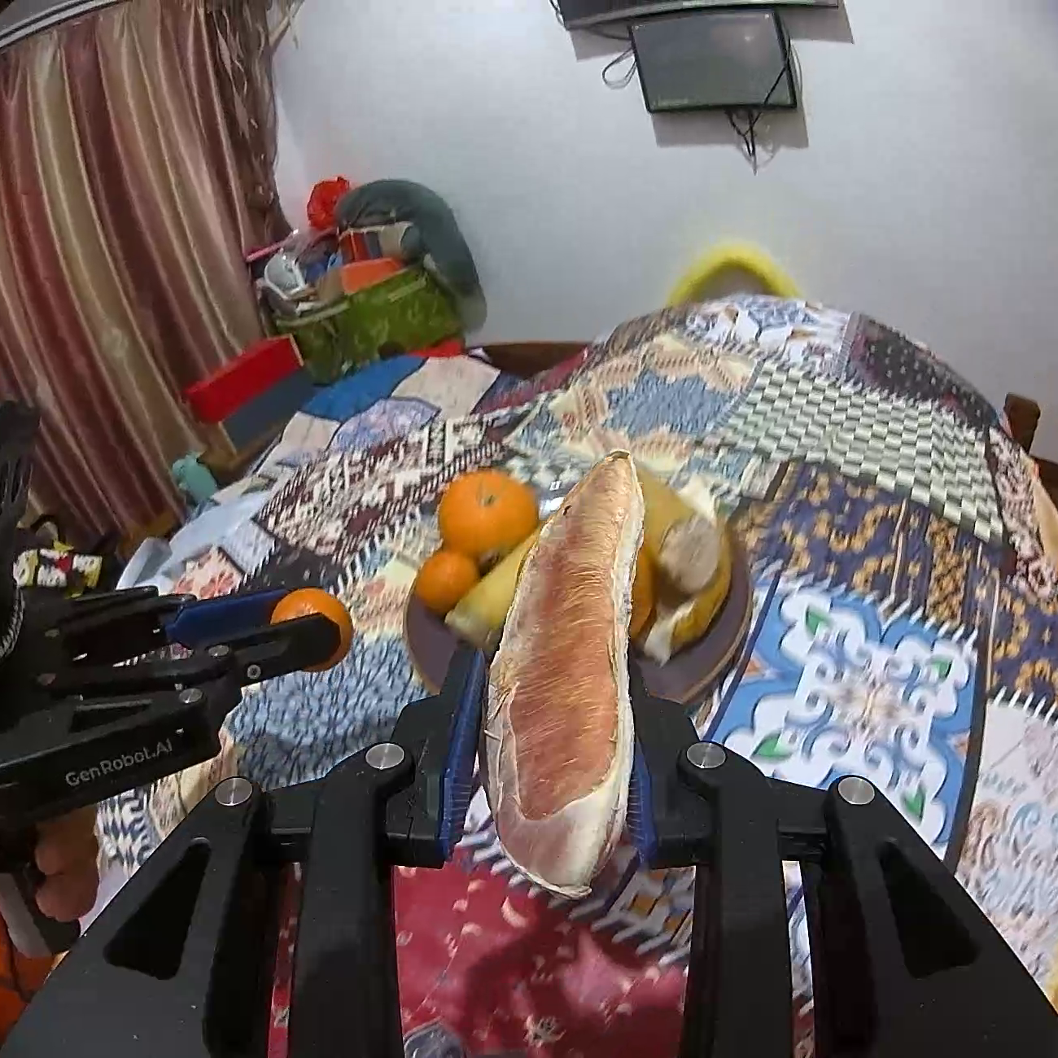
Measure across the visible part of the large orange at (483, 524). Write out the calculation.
Physical size ≈ 5.5 cm
Endpoints: (470, 556), (505, 474)
Size in pixels = √((505 - 470)² + (556 - 474)²) = 89 px
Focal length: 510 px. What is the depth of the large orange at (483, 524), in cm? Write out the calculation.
Depth = focal length · physical size / size in pixels = 510 · 5.5 / 89 = 31.5 cm
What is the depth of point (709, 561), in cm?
22.3
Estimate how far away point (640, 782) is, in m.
0.08
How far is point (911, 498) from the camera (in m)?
0.28
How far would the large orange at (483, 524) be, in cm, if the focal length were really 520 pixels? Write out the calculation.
Depth = focal length · physical size / size in pixels = 520 · 5.5 / 89 = 32.1 cm
